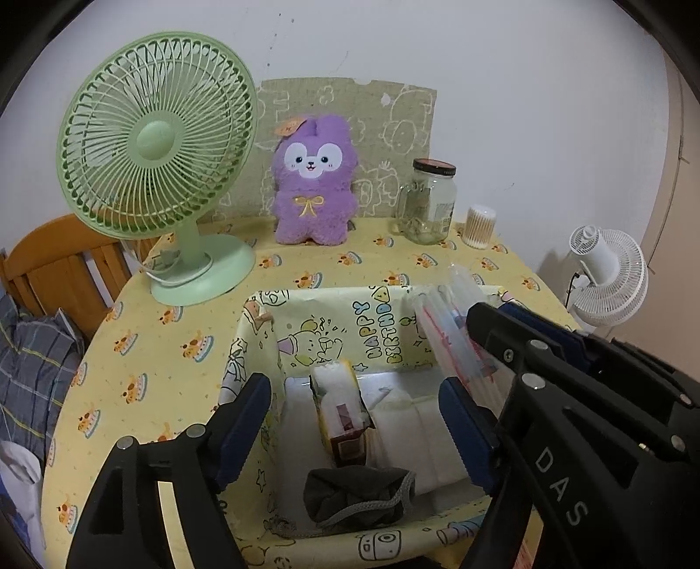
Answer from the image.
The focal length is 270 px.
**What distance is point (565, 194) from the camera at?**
51.9 cm

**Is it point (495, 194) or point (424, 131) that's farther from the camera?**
point (495, 194)

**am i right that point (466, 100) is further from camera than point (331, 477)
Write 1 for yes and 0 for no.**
1

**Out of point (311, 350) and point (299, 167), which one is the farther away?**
point (299, 167)

